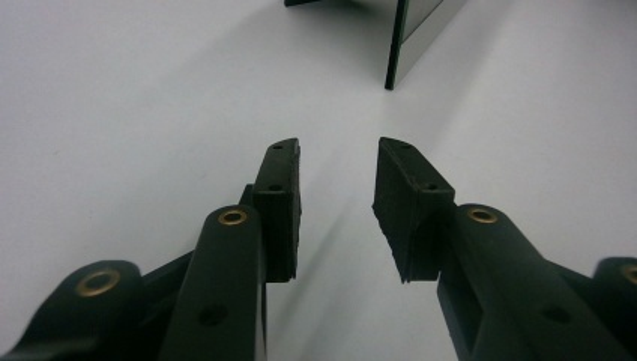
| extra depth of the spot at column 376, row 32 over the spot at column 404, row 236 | 13.9 centimetres |
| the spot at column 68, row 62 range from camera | 16.7 centimetres |
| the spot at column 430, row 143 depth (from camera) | 18.1 centimetres |
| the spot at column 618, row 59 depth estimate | 26.0 centimetres |
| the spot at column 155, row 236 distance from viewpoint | 13.0 centimetres |
